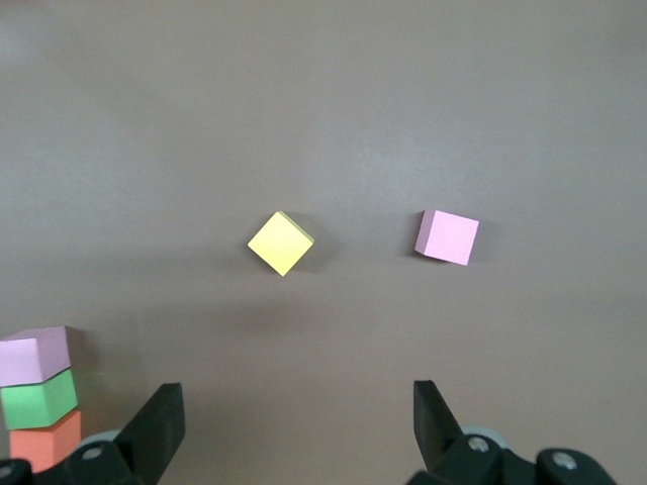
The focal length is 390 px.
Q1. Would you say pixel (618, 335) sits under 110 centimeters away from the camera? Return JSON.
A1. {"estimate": true}

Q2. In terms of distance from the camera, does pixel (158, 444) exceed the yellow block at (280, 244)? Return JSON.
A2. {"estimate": false}

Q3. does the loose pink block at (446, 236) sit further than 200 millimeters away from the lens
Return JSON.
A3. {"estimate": true}

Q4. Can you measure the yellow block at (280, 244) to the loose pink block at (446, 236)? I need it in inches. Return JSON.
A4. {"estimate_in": 8.5}

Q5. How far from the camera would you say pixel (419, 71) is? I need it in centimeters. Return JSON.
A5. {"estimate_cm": 54.9}

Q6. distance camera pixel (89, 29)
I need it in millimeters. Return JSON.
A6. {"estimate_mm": 551}

